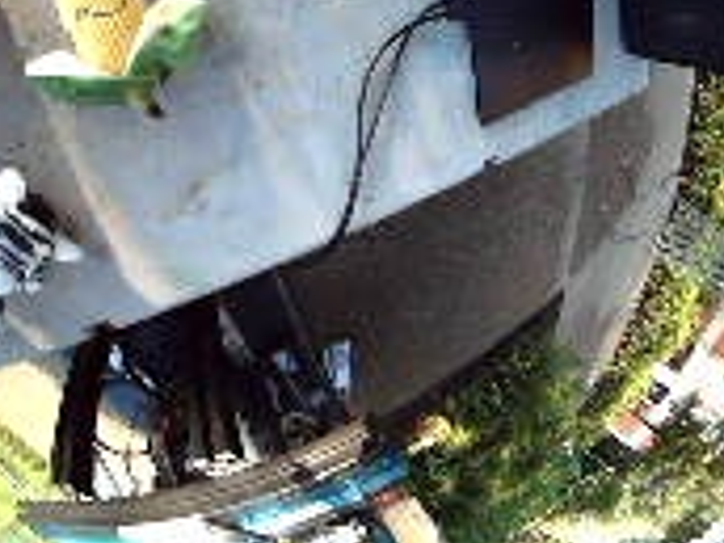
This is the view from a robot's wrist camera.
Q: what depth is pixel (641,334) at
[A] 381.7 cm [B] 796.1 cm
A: A
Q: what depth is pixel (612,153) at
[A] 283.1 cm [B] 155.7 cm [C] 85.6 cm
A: B
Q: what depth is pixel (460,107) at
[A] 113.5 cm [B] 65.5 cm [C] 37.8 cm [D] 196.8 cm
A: C
